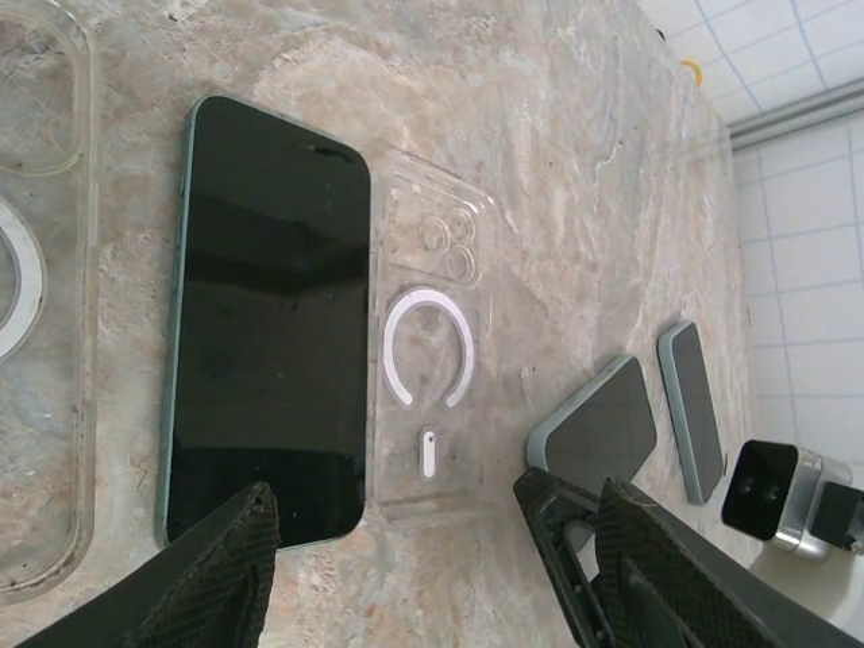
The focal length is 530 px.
**Going to the phone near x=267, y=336 and then back again, does the gripper move leftward first, in the camera's view?**
yes

**If the case near x=49, y=68 were slid sideways to the nearer side edge of the photo, which edge would it reach, left or right?**
left

**Which image half, left or right, should the arm drop a lid in so it shares a side with the phone?**
left

